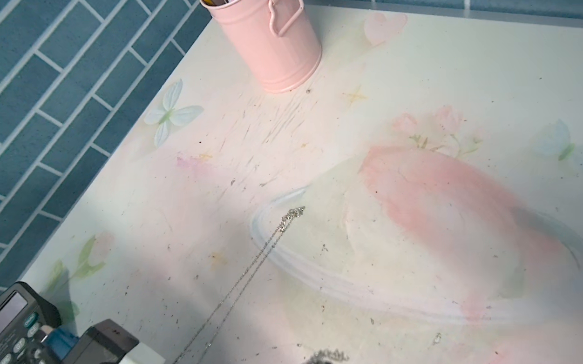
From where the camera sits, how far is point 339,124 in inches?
13.52

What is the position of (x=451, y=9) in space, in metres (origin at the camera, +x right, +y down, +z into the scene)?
(0.185, -0.184, 0.359)

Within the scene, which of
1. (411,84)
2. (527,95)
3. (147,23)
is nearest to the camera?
(527,95)

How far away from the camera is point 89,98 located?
51.4 centimetres

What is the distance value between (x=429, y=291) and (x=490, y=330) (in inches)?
1.80

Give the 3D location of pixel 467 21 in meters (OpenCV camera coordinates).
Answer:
(0.187, -0.158, 0.328)

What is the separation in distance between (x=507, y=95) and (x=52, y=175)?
61.8 centimetres

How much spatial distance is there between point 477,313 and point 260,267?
18.9 centimetres

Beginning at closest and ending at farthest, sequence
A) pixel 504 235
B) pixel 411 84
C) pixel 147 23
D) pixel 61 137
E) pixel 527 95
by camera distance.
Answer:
1. pixel 504 235
2. pixel 527 95
3. pixel 411 84
4. pixel 61 137
5. pixel 147 23

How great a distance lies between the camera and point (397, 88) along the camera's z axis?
0.331 m

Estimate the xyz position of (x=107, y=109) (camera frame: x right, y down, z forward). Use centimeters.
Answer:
(-29.9, -11.0, 53.8)

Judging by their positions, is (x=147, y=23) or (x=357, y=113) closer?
(x=357, y=113)

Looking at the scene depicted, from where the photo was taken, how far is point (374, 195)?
290 millimetres

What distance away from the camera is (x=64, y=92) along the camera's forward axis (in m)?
0.490

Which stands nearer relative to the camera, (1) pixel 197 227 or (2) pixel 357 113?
(2) pixel 357 113

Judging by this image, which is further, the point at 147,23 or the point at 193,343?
the point at 147,23

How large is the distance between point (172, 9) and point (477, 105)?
0.510 metres

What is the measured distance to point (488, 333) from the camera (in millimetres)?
209

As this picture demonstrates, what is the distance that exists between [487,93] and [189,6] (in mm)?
513

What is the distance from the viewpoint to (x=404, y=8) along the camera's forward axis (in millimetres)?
392

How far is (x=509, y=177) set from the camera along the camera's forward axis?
0.810 ft

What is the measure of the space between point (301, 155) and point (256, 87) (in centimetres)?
13.2

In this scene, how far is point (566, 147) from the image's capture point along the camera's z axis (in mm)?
238
